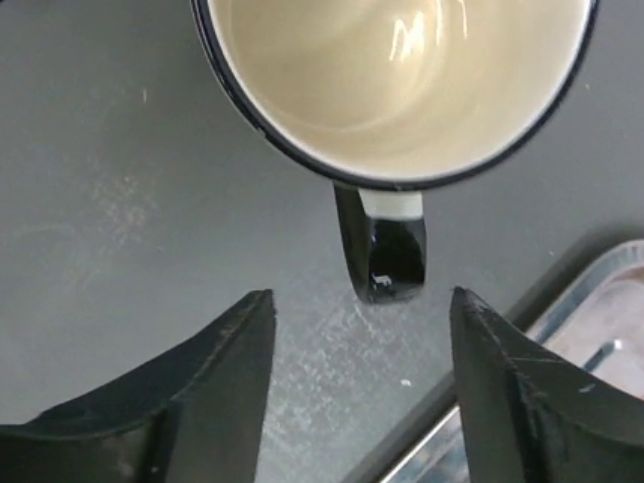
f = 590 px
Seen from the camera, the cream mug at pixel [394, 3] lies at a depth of 19cm.
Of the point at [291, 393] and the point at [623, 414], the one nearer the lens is the point at [623, 414].
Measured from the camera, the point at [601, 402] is 8cm away.
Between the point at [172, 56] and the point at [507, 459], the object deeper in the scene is the point at [172, 56].
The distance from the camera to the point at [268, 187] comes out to 21cm.
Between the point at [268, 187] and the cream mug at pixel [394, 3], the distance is 8cm.
